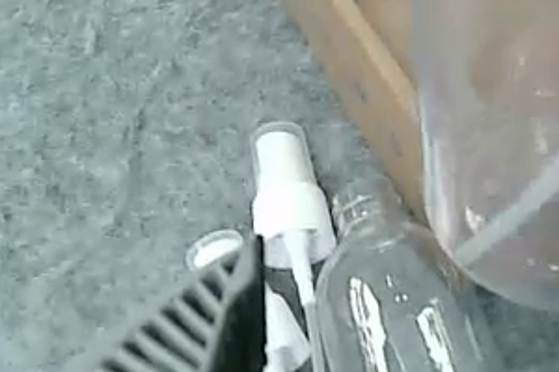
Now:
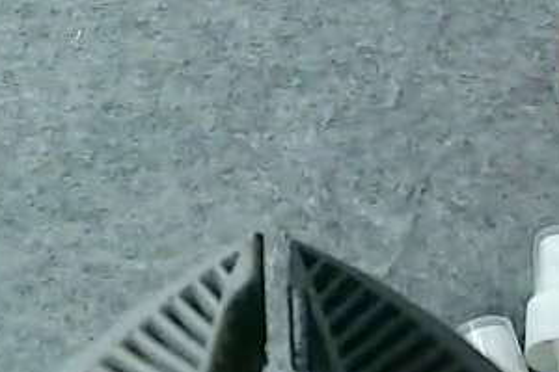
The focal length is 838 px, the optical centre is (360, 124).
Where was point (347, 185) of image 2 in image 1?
[61, 146]
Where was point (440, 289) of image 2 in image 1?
[174, 220]
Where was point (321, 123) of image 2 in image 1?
[22, 91]
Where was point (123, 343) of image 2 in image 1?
on the gripper
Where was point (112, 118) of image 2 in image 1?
out of view
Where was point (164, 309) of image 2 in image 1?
on the gripper
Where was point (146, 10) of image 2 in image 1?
out of view
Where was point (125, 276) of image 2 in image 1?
out of view
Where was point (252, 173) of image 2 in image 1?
out of view
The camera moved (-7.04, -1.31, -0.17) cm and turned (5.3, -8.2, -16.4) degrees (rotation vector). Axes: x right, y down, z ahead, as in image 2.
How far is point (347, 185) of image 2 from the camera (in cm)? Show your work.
In image 1: (61, 146)
Lens distortion: small
With the camera's turn undone = (61, 146) rotated by (-5.3, 8.2, 16.4) degrees = (183, 155)
Parallax in x = 183 − 347 = -164 px
Pixels from centre = 183 − 360 = -177 px
Depth = (focal length × move right − pixels from centre × move ahead) / parallax = (838 × (-7.04) − (-177) × (-0.17)) / (-164) = (-5899.52 − 30.09) / (-164) = -5929.61 / (-164) = 36.2 cm
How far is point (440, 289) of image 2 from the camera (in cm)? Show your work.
In image 1: (174, 220)
Lens distortion: small
With the camera's turn undone = (174, 220) rotated by (-5.3, 8.2, 16.4) degrees = (264, 256)
Parallax in x = 264 − 440 = -176 px
Pixels from centre = 264 − 360 = -96 px
Depth = (focal length × move right − pixels from centre × move ahead) / parallax = (838 × (-7.04) − (-96) × (-0.17)) / (-176) = (-5899.52 − 16.32) / (-176) = -5915.84 / (-176) = 33.6 cm
